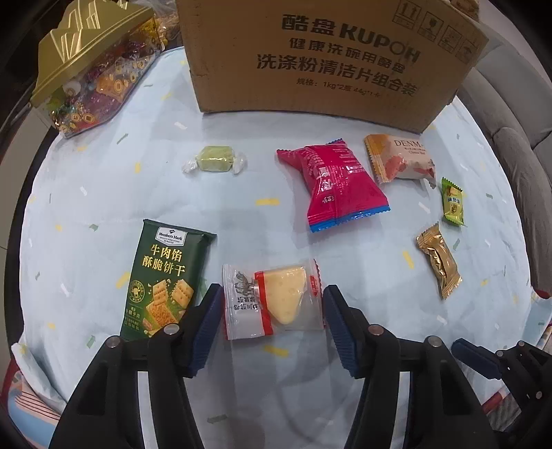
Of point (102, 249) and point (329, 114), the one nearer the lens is point (102, 249).
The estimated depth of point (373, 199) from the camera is 12.0 cm.
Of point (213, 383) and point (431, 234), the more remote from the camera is point (431, 234).
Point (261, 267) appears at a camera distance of 12.8 cm.
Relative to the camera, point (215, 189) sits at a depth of 14.2 cm.
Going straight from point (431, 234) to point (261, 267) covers 13.3 cm.
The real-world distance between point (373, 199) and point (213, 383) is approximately 15.2 cm.
